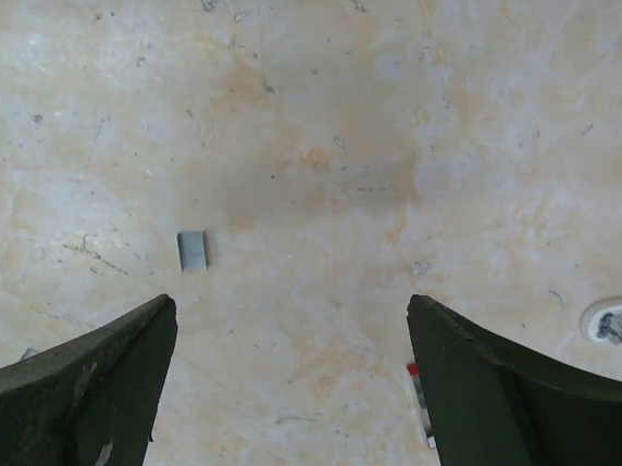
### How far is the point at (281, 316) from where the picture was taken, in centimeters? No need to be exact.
~24 centimeters.

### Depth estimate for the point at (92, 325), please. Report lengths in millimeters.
~220 millimeters.

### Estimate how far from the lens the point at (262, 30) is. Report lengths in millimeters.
~188 millimeters.

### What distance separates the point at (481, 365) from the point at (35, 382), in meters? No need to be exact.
~0.09 meters.

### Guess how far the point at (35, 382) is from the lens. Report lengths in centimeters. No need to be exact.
~7 centimeters.

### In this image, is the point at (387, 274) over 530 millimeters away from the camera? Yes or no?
No.

